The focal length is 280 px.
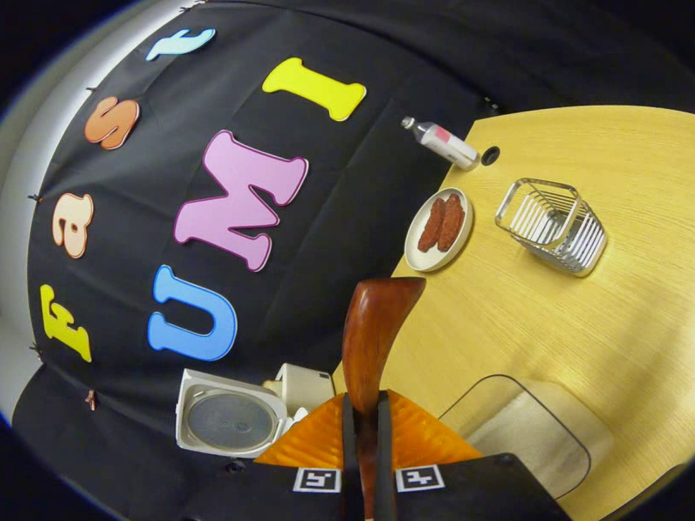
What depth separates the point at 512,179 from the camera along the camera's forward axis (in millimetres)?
423

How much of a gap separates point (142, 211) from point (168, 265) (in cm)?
21.0

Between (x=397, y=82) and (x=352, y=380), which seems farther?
(x=397, y=82)

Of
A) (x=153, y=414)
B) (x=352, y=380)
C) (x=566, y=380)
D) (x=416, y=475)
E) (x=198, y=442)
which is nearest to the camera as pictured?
(x=416, y=475)

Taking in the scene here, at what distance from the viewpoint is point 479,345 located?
1.186 ft

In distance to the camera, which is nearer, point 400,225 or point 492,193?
point 492,193

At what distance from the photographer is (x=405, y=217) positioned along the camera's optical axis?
31.56 inches

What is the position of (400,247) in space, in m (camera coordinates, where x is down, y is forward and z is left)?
(-0.045, 0.822, -0.160)

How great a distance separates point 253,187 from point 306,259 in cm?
27.7

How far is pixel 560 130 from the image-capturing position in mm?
323

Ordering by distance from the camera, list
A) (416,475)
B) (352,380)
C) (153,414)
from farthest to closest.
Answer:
(153,414), (352,380), (416,475)

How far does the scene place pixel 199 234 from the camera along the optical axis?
0.709 m

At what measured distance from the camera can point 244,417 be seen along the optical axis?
0.448 metres

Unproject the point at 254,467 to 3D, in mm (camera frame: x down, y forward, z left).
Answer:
(72, 59, 31)

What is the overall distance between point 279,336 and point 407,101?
3.036 ft

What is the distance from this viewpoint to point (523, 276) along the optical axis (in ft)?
1.100

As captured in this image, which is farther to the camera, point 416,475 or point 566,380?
point 566,380

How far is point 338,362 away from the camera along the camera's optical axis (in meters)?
0.875

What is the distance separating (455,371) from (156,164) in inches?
37.13

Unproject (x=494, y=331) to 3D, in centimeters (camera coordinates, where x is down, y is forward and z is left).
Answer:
(11.6, 34.7, -21.1)

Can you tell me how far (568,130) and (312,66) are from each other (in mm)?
719

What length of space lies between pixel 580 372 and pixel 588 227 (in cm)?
17.8

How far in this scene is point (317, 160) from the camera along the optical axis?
2.366ft
